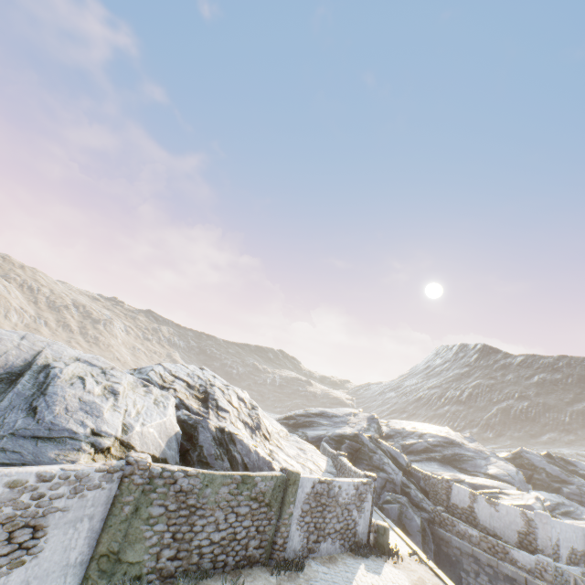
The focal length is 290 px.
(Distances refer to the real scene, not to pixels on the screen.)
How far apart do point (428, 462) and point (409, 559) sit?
1828cm

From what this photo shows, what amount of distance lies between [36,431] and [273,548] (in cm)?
928

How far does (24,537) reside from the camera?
22.4 ft

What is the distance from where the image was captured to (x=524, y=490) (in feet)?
94.8

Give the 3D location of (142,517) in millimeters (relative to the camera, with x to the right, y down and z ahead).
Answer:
(-4458, 6680, 8672)

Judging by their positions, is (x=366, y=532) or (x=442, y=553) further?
(x=442, y=553)

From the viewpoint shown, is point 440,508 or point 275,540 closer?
point 275,540

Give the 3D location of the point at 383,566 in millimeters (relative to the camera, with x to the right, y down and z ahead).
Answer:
(4117, 12394, 13242)

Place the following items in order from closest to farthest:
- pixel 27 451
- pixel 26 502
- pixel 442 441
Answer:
pixel 26 502
pixel 27 451
pixel 442 441

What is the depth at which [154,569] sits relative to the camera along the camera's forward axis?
28.6 ft

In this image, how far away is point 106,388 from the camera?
11766 mm

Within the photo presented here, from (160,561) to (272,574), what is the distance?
4167 mm

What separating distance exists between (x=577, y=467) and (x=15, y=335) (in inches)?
2081

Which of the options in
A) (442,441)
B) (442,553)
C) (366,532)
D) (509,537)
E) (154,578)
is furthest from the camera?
(442,441)

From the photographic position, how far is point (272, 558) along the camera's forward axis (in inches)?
438

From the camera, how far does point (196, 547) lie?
9.52m

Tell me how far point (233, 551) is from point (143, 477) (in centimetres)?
460

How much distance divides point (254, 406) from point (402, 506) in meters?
12.9

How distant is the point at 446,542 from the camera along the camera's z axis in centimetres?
2008

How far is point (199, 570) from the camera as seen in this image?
936 cm

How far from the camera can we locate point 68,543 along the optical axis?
750 centimetres

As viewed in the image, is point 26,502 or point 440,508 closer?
point 26,502

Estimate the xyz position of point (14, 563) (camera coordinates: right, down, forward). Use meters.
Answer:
(-6.36, 6.19, 6.68)
